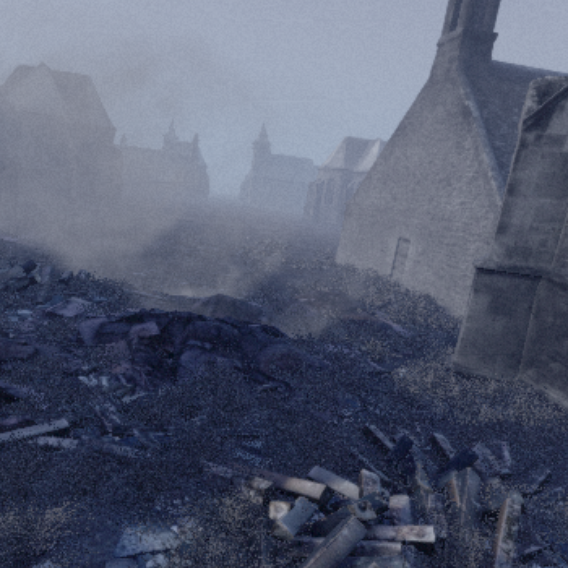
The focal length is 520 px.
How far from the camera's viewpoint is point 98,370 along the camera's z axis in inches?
311

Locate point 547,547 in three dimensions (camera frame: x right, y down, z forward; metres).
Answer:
(2.48, 2.54, 5.08)

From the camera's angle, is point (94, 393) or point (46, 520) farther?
point (94, 393)

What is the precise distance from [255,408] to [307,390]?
55.6 inches

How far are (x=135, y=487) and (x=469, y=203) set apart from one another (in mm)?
16135

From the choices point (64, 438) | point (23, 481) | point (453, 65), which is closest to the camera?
point (23, 481)

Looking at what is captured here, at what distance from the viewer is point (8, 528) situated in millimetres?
3624

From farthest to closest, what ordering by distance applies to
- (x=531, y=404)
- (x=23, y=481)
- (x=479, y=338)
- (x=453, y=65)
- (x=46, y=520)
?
(x=453, y=65) > (x=479, y=338) > (x=531, y=404) > (x=23, y=481) > (x=46, y=520)

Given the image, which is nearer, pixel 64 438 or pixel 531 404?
pixel 64 438

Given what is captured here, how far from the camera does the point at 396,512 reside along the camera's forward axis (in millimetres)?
4817

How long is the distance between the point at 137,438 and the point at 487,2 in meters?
21.5

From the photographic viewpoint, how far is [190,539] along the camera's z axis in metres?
4.01

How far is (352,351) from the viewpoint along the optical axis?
34.1 ft

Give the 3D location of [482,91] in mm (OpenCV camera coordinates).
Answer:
(7026, -6836, 20866)

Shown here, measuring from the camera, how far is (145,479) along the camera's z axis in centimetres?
475

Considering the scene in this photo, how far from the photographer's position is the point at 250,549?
402cm

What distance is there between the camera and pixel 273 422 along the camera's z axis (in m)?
6.69

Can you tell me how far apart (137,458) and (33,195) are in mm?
31023

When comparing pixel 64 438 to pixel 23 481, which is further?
pixel 64 438

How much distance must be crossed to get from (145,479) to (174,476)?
0.41 metres

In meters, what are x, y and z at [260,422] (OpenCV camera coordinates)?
(-0.33, 1.80, 6.53)

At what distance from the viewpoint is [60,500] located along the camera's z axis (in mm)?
4548

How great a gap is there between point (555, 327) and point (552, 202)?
2208 mm
